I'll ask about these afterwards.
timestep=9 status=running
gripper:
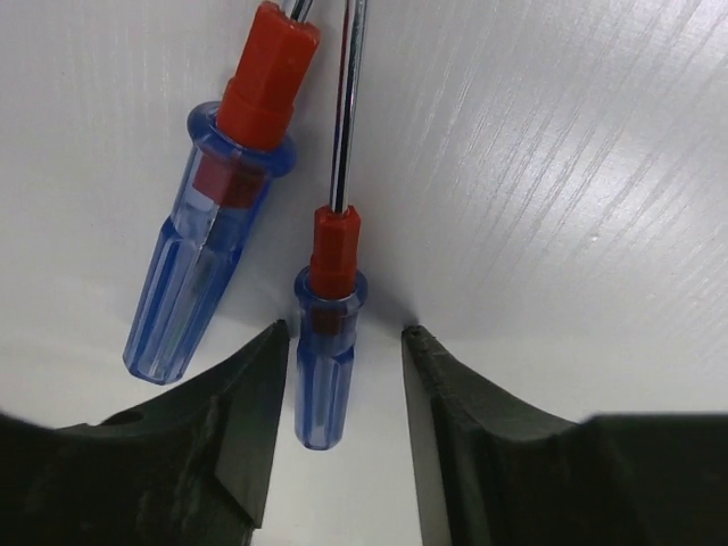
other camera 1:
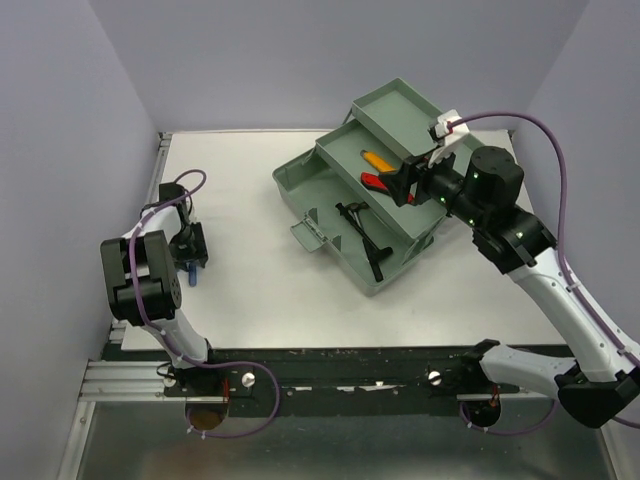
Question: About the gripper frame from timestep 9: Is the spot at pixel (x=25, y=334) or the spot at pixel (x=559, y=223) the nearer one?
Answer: spot at pixel (x=559, y=223)

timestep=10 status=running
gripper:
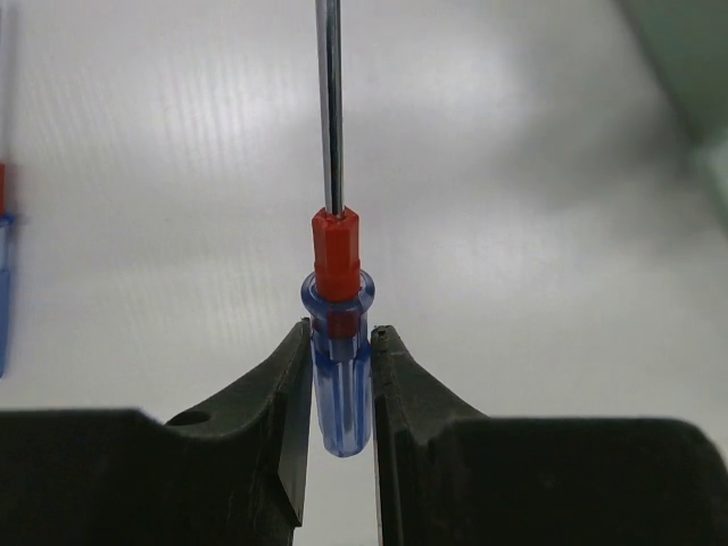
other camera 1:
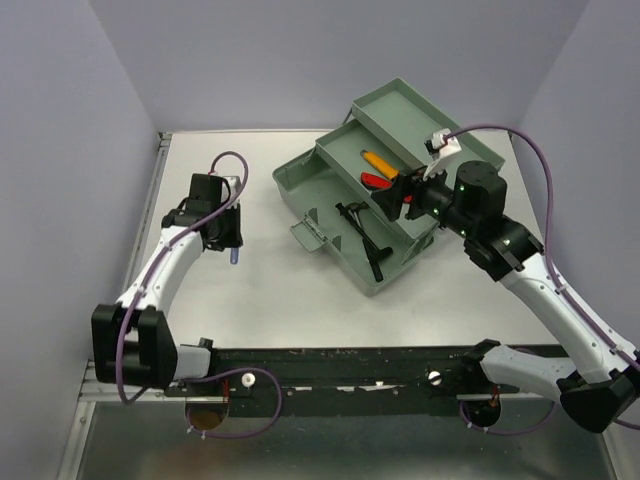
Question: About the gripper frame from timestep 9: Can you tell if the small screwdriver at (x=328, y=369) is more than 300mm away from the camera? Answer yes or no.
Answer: No

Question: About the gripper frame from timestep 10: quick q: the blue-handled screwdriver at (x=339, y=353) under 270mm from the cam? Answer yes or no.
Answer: Yes

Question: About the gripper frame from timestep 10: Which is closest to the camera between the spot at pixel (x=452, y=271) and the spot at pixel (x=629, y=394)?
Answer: spot at pixel (x=452, y=271)

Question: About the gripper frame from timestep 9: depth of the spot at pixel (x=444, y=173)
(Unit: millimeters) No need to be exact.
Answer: 115

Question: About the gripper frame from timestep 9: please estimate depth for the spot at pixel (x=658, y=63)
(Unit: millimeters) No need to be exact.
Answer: 96

